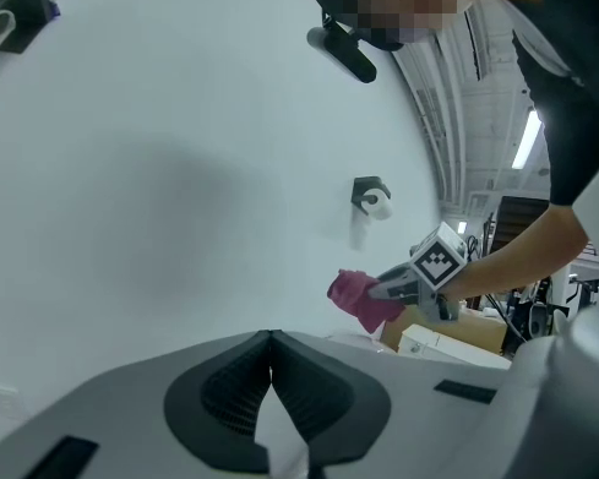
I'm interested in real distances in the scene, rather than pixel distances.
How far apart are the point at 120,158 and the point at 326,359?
35.9cm

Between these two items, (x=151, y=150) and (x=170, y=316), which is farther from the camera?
(x=170, y=316)

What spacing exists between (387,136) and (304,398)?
1.26 m

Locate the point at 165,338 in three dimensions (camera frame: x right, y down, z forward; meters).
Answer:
(-0.244, 0.191, 0.267)

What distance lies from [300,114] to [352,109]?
1.163ft

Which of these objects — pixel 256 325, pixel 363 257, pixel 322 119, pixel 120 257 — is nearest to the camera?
pixel 120 257

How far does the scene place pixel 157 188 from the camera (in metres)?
0.24

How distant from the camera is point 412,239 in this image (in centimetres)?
157.7

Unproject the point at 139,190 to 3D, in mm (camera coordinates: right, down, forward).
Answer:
(-252, -80, 223)

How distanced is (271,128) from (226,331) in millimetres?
485

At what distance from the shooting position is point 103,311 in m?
0.19

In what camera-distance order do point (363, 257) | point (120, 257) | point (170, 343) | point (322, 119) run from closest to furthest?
1. point (120, 257)
2. point (170, 343)
3. point (322, 119)
4. point (363, 257)

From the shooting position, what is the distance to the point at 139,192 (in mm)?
223

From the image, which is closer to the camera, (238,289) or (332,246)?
(238,289)

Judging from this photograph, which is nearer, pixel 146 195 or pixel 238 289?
pixel 146 195

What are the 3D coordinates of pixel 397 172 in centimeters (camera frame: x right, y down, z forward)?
(64.5, -43.1, 113.3)

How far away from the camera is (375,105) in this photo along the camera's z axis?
2.860ft

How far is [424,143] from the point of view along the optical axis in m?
2.00

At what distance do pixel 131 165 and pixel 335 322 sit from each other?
30.65 inches

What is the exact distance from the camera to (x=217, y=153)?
316 mm

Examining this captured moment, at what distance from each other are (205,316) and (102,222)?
256mm

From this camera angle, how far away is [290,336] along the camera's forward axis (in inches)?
3.98

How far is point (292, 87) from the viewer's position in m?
0.44
